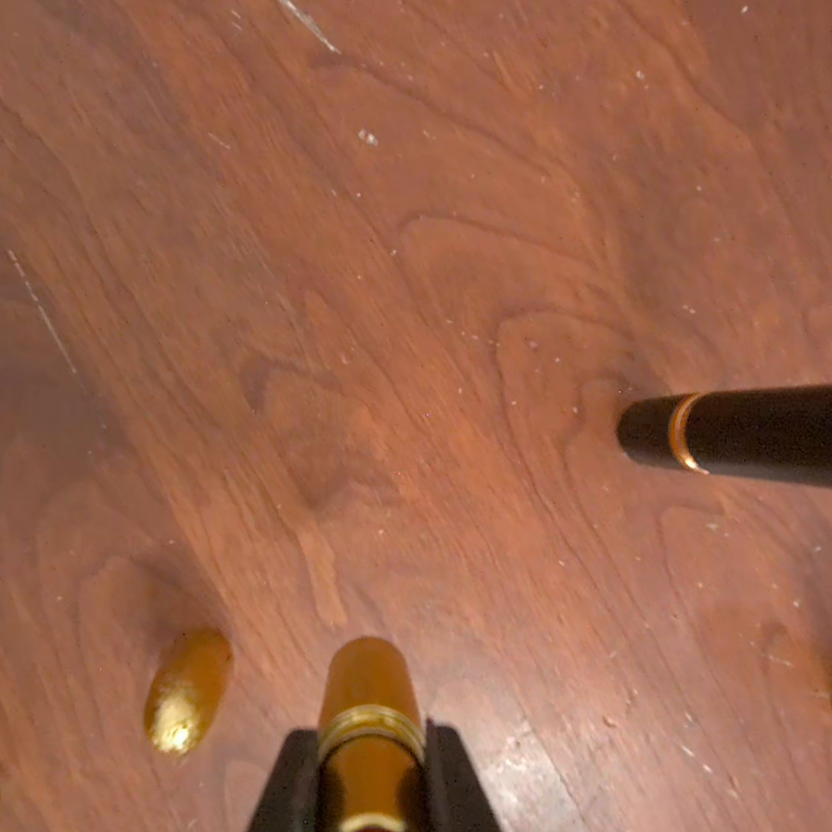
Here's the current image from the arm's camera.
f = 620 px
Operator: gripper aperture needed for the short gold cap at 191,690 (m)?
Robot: 0.016 m
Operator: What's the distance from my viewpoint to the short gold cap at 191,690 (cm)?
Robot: 14.6 cm
